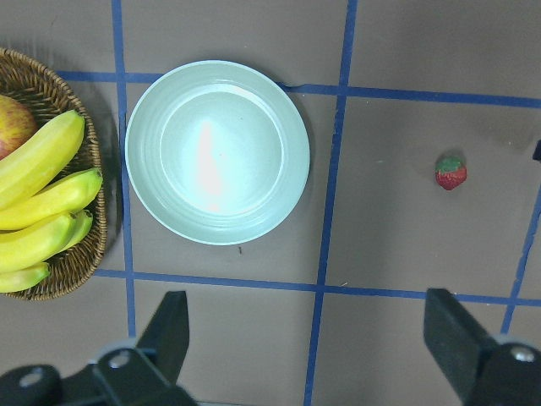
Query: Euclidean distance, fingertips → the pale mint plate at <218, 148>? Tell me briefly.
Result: The distance separating the pale mint plate at <218, 148> from the fingertips is 30.5 cm.
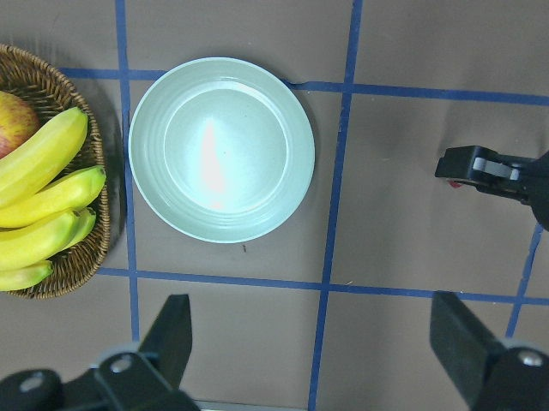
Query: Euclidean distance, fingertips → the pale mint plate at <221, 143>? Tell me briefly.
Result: The distance separating the pale mint plate at <221, 143> from the fingertips is 30.9 cm.
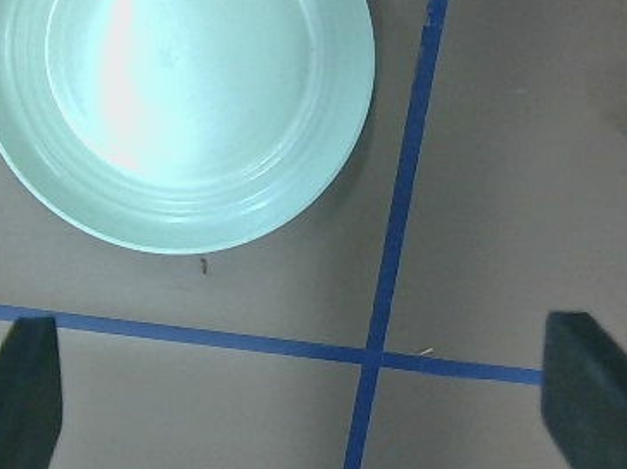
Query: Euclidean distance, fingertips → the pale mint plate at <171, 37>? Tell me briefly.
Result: The distance separating the pale mint plate at <171, 37> from the fingertips is 27.1 cm.
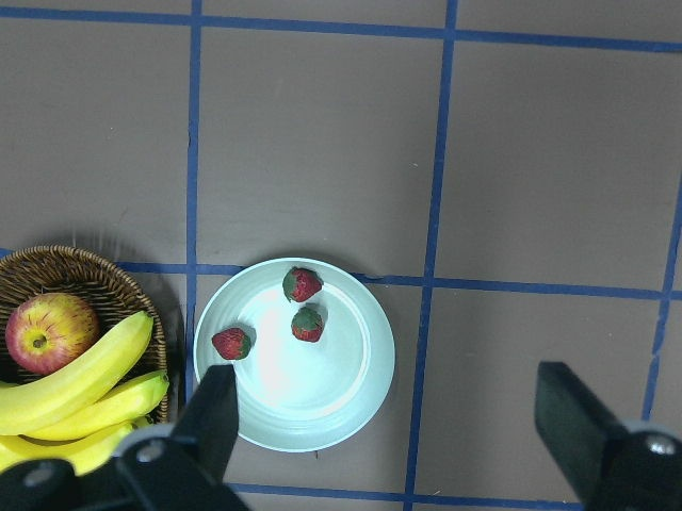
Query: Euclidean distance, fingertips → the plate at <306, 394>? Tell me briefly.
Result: The distance separating the plate at <306, 394> from the fingertips is 37.3 cm.
